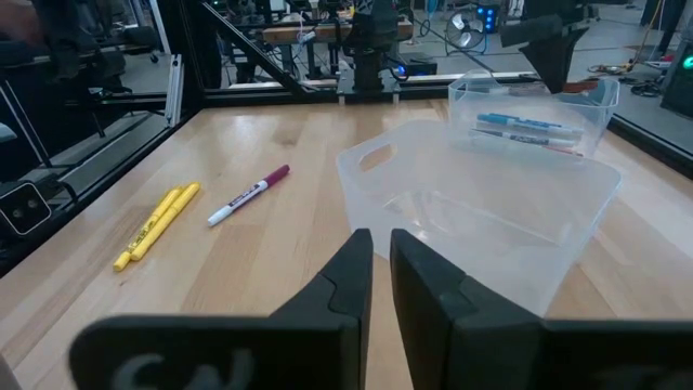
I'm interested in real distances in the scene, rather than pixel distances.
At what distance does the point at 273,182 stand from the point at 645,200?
433 mm

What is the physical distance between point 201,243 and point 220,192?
105 mm

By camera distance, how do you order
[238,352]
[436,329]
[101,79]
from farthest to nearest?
[101,79] → [436,329] → [238,352]

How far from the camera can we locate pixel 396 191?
1.283 ft

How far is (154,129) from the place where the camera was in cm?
66.9

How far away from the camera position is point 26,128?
9.209ft

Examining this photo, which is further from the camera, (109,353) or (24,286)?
(24,286)

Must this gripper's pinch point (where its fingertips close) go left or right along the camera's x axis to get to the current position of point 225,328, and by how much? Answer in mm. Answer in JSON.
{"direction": "left", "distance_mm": 22}

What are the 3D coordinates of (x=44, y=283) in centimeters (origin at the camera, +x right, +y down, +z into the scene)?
(-26.9, 7.9, 30.9)

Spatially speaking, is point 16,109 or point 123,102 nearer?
point 123,102

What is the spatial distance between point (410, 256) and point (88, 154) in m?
0.65

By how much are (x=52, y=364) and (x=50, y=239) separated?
0.593 ft

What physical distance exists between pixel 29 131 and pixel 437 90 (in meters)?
3.48

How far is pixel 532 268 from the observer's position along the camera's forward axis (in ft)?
0.82

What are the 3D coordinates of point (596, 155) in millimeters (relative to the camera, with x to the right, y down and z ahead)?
(352, -55, 492)

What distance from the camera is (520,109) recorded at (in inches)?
18.06

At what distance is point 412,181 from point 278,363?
369 mm

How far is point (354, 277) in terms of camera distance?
0.07 meters

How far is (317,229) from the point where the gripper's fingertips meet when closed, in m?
0.26

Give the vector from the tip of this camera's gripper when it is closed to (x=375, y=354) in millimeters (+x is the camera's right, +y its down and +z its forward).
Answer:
(9, 91, 129)

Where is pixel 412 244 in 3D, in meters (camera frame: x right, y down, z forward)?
(0.017, 0.013, 0.093)

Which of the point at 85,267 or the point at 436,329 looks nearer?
the point at 436,329

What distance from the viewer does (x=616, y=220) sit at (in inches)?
14.18

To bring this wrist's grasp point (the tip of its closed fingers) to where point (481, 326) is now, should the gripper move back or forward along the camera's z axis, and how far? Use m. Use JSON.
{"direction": "back", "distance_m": 0.055}

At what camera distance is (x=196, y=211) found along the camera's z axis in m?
0.40

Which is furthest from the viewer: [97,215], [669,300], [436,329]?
[97,215]

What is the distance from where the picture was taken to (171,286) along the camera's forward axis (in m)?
0.30
